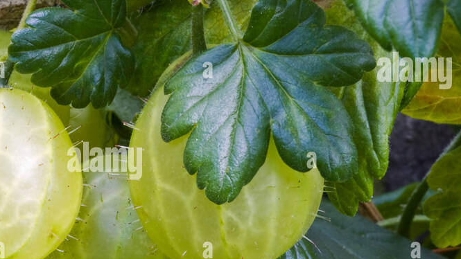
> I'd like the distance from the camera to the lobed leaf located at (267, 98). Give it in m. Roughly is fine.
0.16 m
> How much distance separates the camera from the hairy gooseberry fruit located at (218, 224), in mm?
156 mm
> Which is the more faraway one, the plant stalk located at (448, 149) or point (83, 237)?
The plant stalk located at (448, 149)
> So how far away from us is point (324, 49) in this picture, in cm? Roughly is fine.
16 cm
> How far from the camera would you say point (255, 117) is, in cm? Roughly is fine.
15 cm
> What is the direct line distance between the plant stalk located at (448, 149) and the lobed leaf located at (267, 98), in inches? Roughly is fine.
2 in
